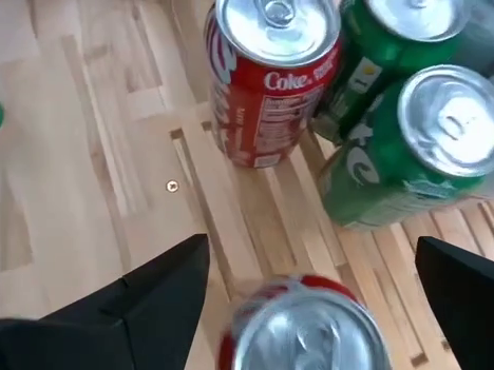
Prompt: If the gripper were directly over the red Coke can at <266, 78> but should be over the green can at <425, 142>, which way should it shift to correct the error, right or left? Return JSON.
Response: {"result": "right"}

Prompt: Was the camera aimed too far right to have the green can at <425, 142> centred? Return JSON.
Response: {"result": "no"}

